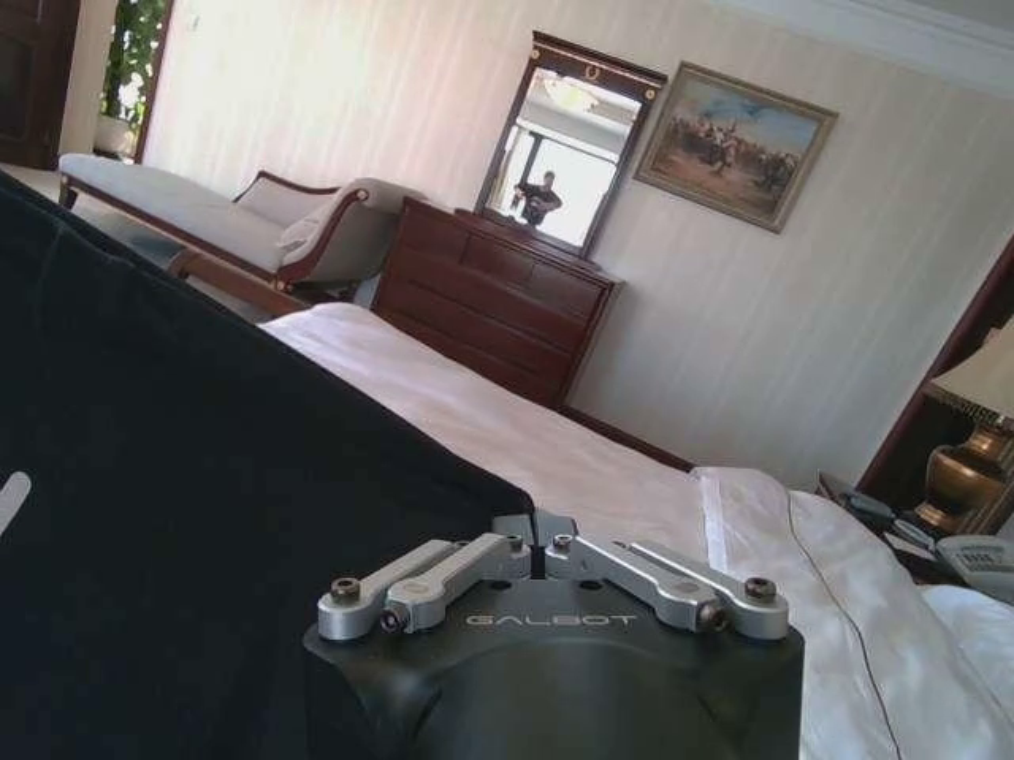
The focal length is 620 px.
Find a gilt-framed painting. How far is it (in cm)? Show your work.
Location: (734, 146)
Endpoints: (660, 117), (808, 173)
Size in pixels = √((808 − 660)² + (173 − 117)²) = 158 px
Physical size ≈ 79.7 cm
Distance = focal length × physical size / size in pixels = 620 × 79.7 / 158 = 312.7 cm
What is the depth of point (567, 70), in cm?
327.6
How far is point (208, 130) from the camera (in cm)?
399.4
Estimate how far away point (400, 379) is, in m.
1.390
